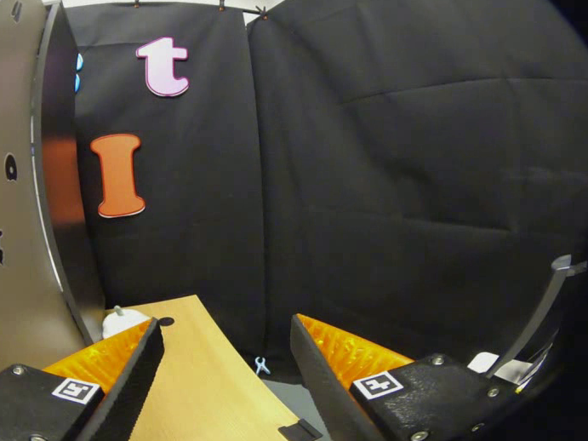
Is the surface at (193, 134) located more distant from the camera compared to the surface at (282, 197)? Nope.
Distance from camera to the surface at (271, 143): does it exceed 20 in? Yep.
What is the distance between the camera and the surface at (8, 136)? 7.4 in.
distance from camera to the surface at (381, 286)? 31.6 in.
How far is the surface at (166, 234) from me, looking through this camera? 37.7 in.
Along the viewing direction, how far away is the surface at (225, 148)? 41.0 in.
